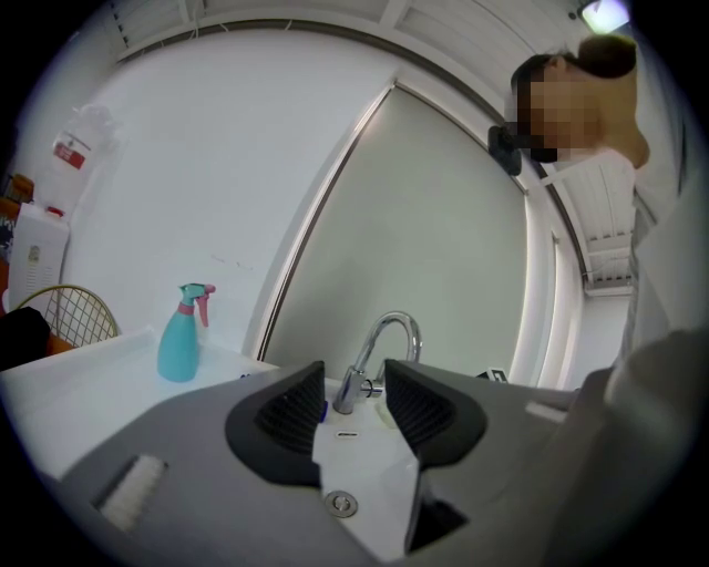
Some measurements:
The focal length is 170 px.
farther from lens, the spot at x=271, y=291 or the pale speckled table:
pale speckled table not found
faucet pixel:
x=349, y=389
